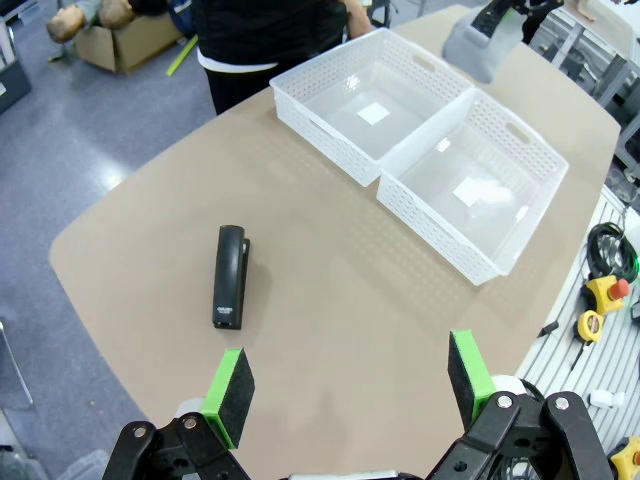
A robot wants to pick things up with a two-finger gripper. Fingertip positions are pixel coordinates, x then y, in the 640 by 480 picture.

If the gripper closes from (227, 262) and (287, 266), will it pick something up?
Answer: No

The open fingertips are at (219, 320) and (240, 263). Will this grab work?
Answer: No

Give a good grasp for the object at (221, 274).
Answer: [[210, 279], [251, 282]]

